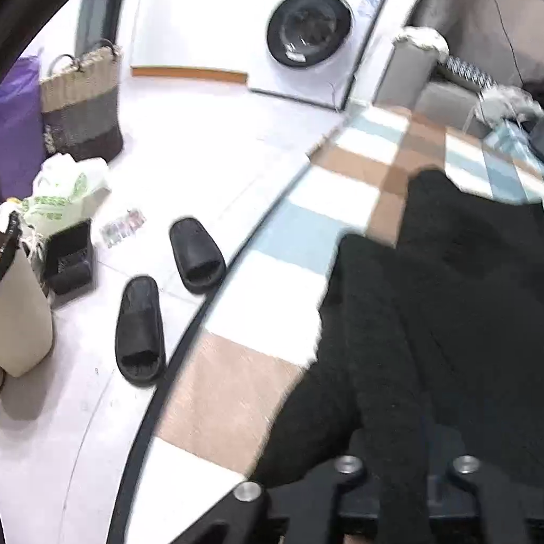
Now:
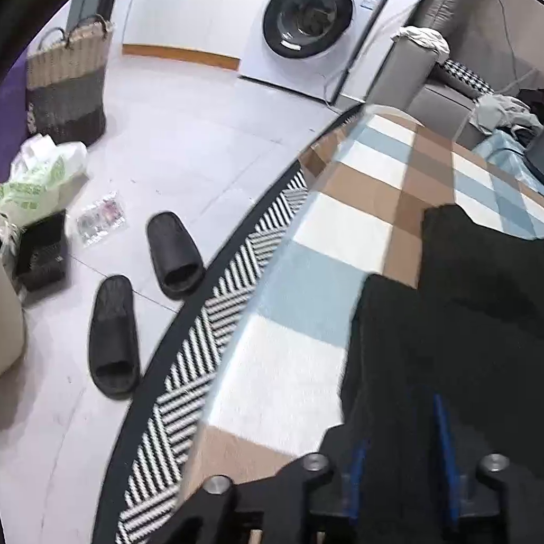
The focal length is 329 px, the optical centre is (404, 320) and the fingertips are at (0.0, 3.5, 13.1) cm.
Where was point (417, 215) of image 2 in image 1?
[403, 184]
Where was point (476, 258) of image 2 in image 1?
[458, 217]
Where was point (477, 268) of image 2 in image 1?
[460, 226]
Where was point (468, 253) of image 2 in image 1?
[450, 212]
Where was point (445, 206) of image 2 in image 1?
[425, 171]
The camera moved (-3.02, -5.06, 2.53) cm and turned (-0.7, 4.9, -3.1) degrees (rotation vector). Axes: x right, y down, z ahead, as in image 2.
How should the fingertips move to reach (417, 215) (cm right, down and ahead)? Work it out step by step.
Same point in image 1: (403, 184)
Lens distortion: too large to triangulate
Estimated depth ≈ 29.0 cm
Right of the camera ≈ 1.2 cm
Down from the camera ≈ -9.5 cm
Offset = (right, down, depth) - fingertips = (1.2, -9.5, 29.0) - (0.0, 3.5, 13.1) = (1.2, -13.0, 15.9) cm
Would the fingertips close on that exact spot? no
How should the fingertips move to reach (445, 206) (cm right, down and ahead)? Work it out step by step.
Same point in image 1: (425, 171)
Lens distortion: too large to triangulate
Estimated depth ≈ 28.7 cm
Right of the camera ≈ 3.8 cm
Down from the camera ≈ -10.4 cm
Offset = (right, down, depth) - fingertips = (3.8, -10.4, 28.7) - (0.0, 3.5, 13.1) = (3.8, -13.9, 15.6) cm
Would the fingertips close on that exact spot? no
